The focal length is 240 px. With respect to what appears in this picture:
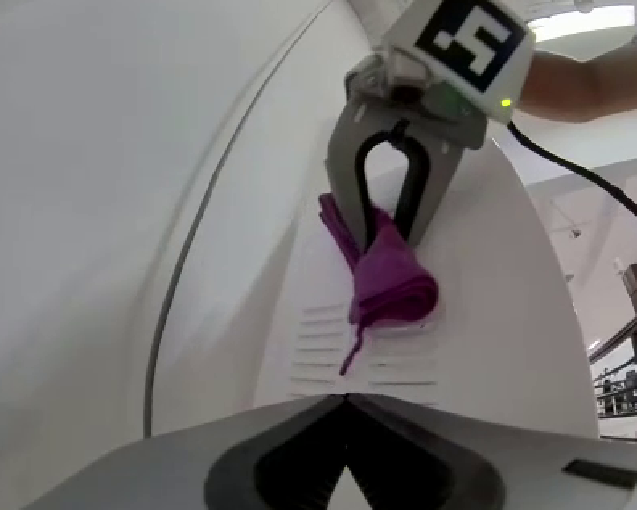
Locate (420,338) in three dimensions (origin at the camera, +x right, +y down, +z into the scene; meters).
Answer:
(0.072, 0.060, 0.157)

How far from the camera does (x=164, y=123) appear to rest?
0.232 m

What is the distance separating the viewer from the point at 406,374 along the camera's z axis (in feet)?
0.489

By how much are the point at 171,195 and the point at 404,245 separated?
0.729 ft

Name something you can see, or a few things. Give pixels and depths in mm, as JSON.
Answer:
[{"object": "vent slits", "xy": [402, 383], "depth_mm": 146}, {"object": "dispenser", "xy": [512, 295], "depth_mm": 131}]

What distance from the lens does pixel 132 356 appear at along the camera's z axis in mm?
159

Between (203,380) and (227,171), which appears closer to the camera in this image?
(203,380)

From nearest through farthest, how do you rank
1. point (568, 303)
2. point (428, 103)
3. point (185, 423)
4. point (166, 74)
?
point (568, 303) < point (428, 103) < point (185, 423) < point (166, 74)

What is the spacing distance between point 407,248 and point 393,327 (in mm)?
62

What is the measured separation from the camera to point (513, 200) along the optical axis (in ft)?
0.535

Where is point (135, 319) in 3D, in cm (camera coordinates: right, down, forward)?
(-14.9, 5.0, 17.0)

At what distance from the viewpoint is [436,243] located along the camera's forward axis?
0.191 meters

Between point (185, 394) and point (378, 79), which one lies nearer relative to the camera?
point (378, 79)

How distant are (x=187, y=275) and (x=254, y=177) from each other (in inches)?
6.47

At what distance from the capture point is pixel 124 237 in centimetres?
18.1

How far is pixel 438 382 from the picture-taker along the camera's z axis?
133 millimetres

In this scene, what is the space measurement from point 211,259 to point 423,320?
207 mm

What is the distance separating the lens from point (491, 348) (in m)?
0.123
